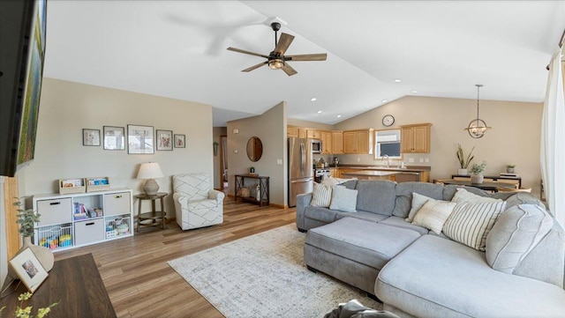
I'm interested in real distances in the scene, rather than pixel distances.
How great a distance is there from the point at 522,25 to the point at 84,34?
441 cm

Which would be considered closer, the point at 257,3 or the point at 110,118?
the point at 257,3

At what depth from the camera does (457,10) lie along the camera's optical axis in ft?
6.68

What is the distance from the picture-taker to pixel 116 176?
4.19m

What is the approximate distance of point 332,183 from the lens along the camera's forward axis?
4402 millimetres

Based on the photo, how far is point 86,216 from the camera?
367 cm

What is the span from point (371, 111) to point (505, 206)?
6.00 m

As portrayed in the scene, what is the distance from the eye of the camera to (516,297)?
59.1 inches

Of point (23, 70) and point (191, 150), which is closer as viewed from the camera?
point (23, 70)

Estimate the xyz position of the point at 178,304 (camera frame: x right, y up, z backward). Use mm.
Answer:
(-949, -1332, -2236)

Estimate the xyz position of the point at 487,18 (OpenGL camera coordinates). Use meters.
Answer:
(1.74, 1.20, -2.07)

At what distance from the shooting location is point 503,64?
312 cm

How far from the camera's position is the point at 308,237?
2.80 m

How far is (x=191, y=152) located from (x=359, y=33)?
383cm

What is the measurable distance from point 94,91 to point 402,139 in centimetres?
742

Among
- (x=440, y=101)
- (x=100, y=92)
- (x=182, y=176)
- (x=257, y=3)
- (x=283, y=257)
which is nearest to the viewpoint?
(x=257, y=3)

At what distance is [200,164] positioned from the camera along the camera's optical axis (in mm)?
5289

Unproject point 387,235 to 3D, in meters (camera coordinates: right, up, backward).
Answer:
(1.10, -0.80, -2.56)

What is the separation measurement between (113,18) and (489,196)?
473 cm

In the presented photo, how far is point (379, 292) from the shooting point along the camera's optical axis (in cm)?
185

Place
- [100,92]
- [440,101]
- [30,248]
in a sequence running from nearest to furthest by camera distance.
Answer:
1. [30,248]
2. [100,92]
3. [440,101]

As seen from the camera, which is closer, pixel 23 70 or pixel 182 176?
pixel 23 70

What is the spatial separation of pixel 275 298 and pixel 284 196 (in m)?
3.73
